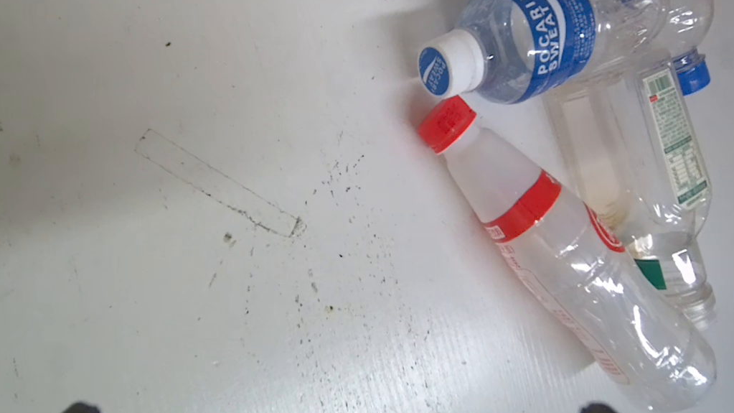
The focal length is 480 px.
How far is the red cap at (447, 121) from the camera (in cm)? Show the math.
Actual size ≈ 2.9 cm
Endpoints: (426, 143), (466, 103)
Size in the image = sqrt((466 - 426)^2 + (143 - 103)^2) = 57 px
Depth = focal length * actual size / size in the image = 480 * 2.9 / 57 = 24.4 cm
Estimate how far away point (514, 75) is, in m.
0.250
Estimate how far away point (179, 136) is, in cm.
22.8
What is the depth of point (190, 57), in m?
0.234
